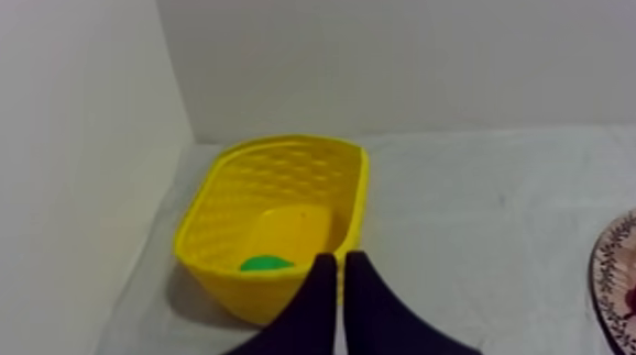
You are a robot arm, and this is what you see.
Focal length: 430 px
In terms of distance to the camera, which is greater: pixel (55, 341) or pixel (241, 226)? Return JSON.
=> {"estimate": "pixel (241, 226)"}
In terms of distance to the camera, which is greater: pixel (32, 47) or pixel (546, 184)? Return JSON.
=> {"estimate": "pixel (546, 184)"}
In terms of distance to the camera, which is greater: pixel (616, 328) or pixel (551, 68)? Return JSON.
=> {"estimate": "pixel (551, 68)"}
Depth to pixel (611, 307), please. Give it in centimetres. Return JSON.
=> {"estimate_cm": 38.3}
